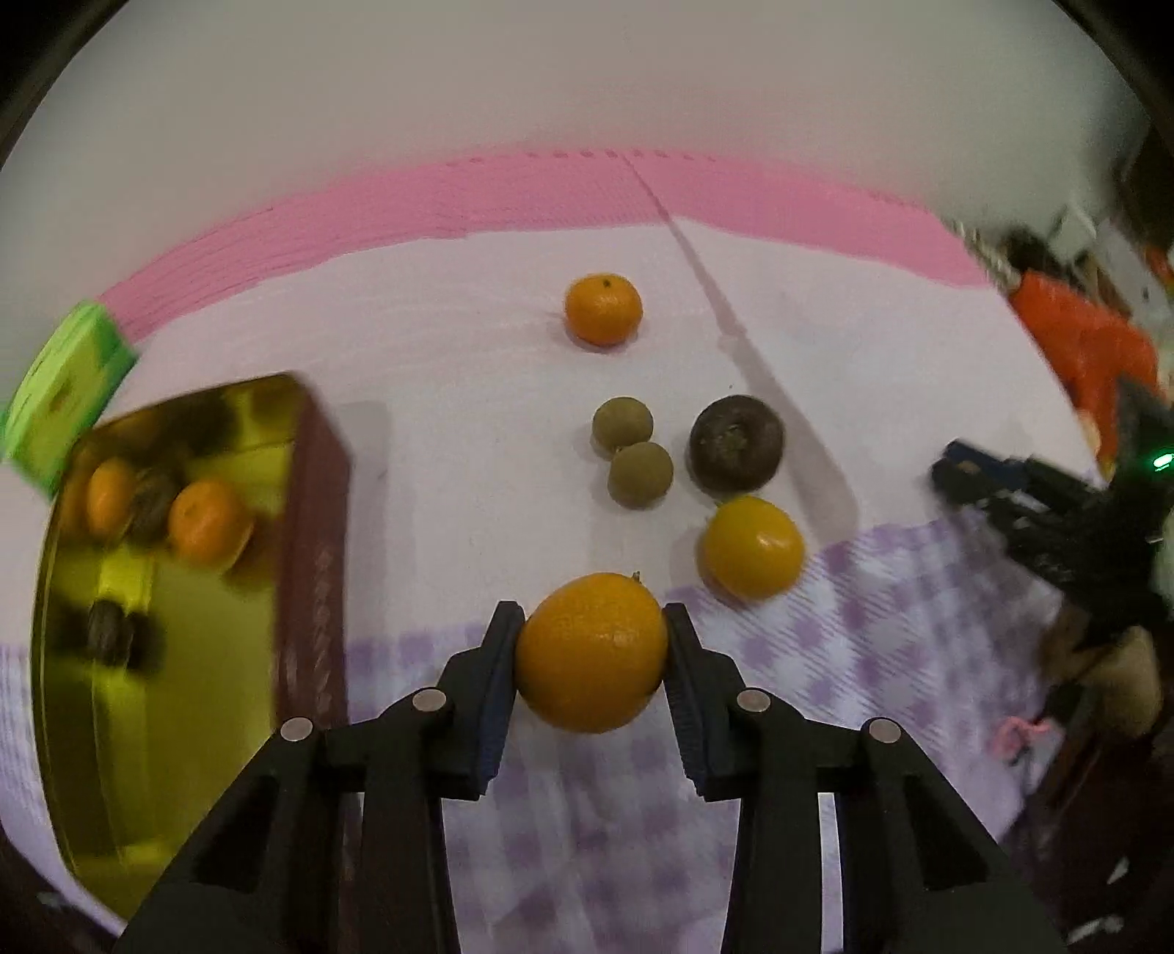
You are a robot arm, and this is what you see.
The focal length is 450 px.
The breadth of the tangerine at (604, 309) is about four centimetres.
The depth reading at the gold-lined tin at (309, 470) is fourteen centimetres.
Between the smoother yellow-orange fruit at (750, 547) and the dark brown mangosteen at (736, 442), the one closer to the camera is the smoother yellow-orange fruit.
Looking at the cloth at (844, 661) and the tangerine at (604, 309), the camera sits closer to the cloth.
